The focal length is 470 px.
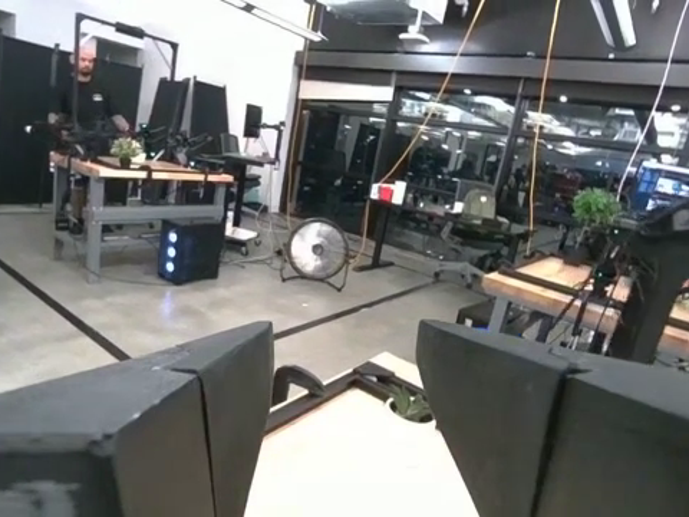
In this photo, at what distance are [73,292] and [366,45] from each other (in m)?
4.150

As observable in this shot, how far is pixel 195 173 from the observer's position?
3.676 m

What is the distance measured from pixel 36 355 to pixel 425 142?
164.14 inches

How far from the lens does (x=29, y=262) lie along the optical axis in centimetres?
334.2

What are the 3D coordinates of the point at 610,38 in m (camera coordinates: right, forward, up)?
(2.010, 3.699, 1.673)

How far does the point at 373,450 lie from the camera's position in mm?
705

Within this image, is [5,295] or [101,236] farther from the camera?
[101,236]

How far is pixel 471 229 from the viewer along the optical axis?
15.011 ft

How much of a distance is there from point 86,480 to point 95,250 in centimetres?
364.0

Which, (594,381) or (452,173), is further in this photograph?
(452,173)

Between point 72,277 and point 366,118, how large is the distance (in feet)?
11.480

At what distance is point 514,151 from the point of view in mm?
4824

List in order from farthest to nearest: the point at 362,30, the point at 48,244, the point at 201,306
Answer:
the point at 362,30 > the point at 48,244 > the point at 201,306

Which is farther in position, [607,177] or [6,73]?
[607,177]

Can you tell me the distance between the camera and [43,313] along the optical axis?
8.697ft

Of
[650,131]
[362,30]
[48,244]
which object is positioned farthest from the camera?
[362,30]

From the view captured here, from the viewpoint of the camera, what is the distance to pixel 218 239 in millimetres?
3775

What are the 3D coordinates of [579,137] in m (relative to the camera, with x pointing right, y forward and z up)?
(2.223, 4.622, 1.156)

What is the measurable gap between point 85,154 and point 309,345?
6.865 ft

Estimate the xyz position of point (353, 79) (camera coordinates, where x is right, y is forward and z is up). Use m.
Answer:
(0.096, 5.426, 2.068)

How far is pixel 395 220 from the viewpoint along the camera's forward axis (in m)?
5.216

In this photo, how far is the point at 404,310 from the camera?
3.837 metres

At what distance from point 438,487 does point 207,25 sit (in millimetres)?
5160
